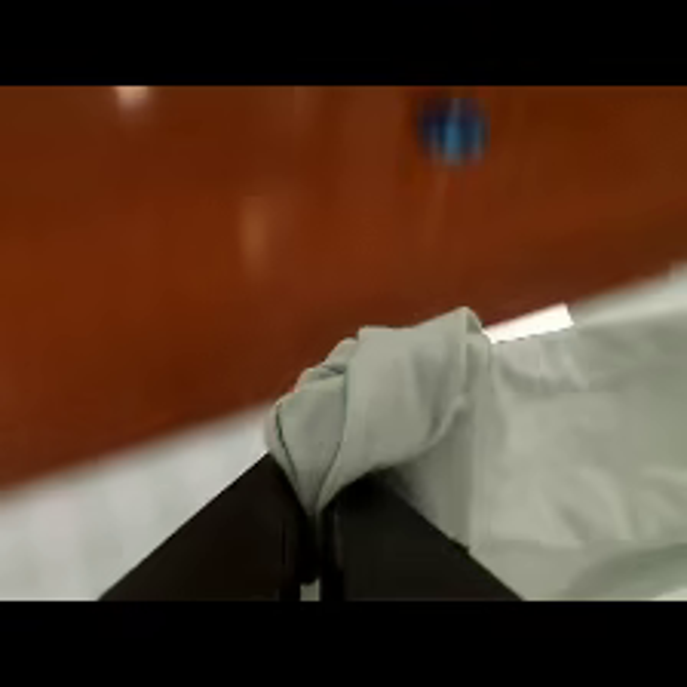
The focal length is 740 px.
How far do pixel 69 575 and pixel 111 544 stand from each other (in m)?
0.046

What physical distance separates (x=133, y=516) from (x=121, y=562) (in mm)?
53

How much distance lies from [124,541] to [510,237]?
2.132 ft

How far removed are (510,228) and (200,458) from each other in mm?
551

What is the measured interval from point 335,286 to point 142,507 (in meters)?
0.365

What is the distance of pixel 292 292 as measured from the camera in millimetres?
912

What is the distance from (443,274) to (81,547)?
55.3 cm

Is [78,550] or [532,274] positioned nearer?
[78,550]

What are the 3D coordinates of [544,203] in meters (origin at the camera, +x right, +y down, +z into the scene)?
(0.327, -0.221, 1.072)

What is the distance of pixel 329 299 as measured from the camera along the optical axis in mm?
916

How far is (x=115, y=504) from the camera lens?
28.45 inches

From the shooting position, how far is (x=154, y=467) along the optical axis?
0.759 meters

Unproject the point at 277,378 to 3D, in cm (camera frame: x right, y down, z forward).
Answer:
(-4.8, 2.6, 83.6)

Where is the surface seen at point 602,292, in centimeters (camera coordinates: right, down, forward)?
(37.3, -8.3, 97.3)

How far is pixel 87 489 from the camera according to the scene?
0.728m

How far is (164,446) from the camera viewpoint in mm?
772

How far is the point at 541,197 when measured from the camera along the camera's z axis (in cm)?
107.9

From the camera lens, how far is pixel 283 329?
87.8 cm

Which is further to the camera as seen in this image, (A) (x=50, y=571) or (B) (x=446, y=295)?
(B) (x=446, y=295)

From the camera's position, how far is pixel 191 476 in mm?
757
